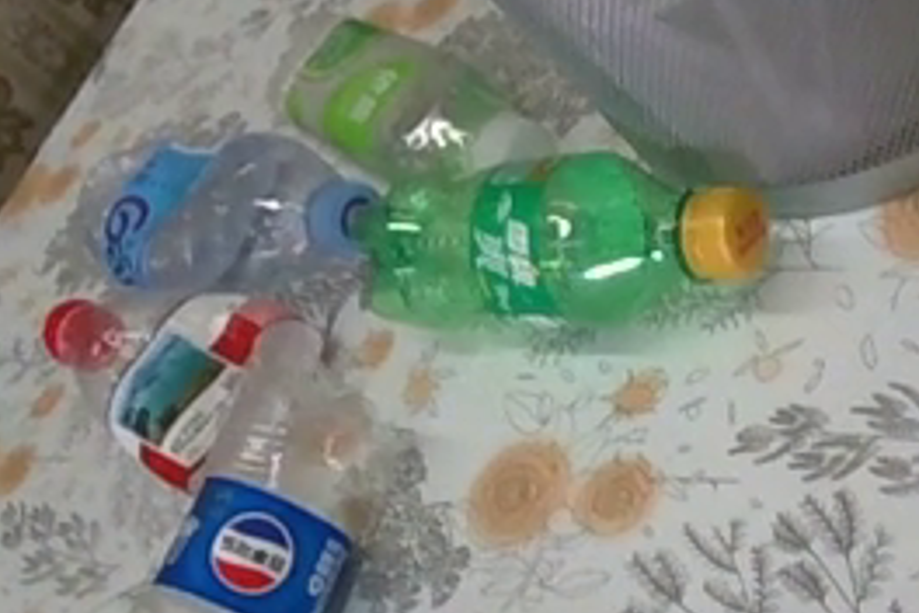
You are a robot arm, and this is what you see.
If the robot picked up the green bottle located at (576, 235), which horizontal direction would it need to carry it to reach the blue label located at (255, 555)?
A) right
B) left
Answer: B
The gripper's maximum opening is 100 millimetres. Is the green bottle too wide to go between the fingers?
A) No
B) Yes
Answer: A
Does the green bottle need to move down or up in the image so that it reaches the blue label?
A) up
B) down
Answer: B
